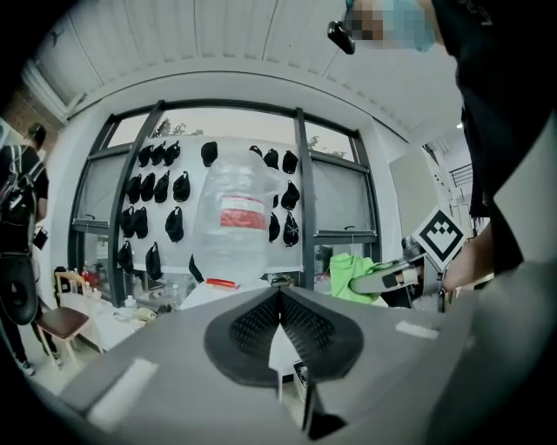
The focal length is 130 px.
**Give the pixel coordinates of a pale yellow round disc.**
No pale yellow round disc visible.

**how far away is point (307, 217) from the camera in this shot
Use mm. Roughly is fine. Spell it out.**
One thousand sixty-nine millimetres.

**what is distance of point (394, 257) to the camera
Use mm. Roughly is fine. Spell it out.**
One thousand two millimetres.

